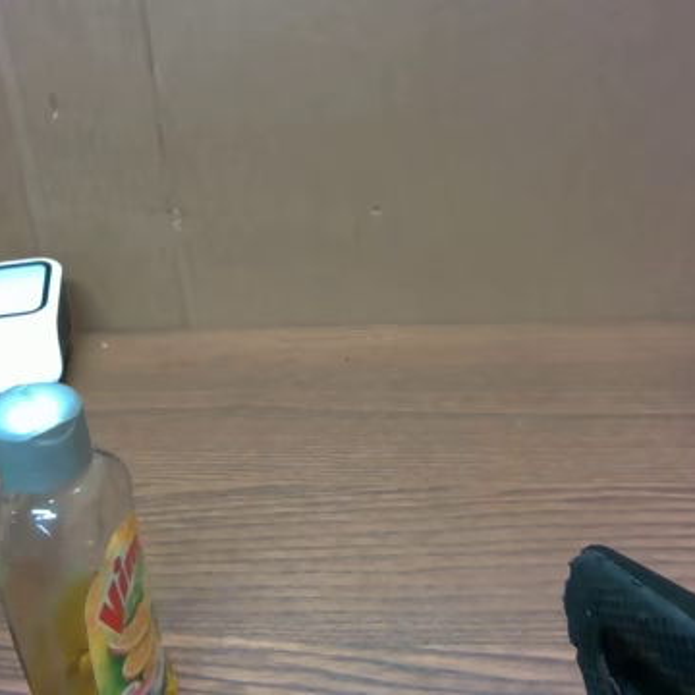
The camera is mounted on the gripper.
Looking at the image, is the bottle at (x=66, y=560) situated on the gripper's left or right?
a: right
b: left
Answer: b: left
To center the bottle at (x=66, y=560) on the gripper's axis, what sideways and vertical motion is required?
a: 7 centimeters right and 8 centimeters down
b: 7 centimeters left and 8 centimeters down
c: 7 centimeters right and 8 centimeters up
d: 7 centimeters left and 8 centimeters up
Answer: b: 7 centimeters left and 8 centimeters down
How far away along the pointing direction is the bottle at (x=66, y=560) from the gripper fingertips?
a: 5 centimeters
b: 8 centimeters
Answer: b: 8 centimeters
